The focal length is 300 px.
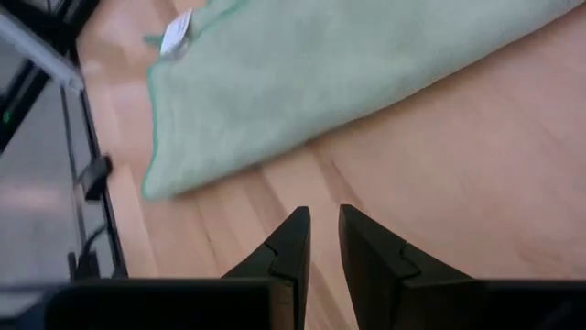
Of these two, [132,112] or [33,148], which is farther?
[33,148]

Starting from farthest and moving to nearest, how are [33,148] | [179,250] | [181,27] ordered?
[33,148], [181,27], [179,250]

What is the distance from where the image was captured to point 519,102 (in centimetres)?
14.4

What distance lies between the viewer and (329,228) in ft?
0.604

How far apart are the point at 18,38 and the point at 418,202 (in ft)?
1.729

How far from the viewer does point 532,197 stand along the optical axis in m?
0.135

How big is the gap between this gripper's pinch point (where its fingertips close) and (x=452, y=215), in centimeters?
8.2

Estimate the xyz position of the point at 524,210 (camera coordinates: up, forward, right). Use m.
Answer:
(-0.020, 0.135, 0.107)

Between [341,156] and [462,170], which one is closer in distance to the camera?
[462,170]

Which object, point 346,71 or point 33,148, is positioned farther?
point 33,148

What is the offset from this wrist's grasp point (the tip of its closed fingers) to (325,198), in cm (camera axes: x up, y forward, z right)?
(-0.2, 8.0, 1.0)

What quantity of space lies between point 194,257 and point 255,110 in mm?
130

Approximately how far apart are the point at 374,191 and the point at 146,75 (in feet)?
0.937

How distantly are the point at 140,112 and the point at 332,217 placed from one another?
0.839 ft

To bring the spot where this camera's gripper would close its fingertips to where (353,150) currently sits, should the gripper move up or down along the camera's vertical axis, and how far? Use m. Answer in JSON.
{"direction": "up", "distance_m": 0.028}

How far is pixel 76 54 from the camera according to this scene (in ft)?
1.476

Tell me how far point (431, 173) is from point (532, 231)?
0.050m

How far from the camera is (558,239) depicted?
12.8 cm

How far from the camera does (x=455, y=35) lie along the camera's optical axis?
0.540 ft

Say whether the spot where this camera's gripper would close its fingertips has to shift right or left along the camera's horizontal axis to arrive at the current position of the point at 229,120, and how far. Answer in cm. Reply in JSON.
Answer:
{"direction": "left", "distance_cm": 6.5}

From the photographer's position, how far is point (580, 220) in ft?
0.410

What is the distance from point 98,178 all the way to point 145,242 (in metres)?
0.114

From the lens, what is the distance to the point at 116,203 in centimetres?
31.7

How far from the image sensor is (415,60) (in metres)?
0.174

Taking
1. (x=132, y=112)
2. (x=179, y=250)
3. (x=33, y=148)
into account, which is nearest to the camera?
(x=179, y=250)

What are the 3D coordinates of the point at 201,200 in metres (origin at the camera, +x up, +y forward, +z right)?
(-0.028, 0.249, -0.078)

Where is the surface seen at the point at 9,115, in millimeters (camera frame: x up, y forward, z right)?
(89, 515, -500)
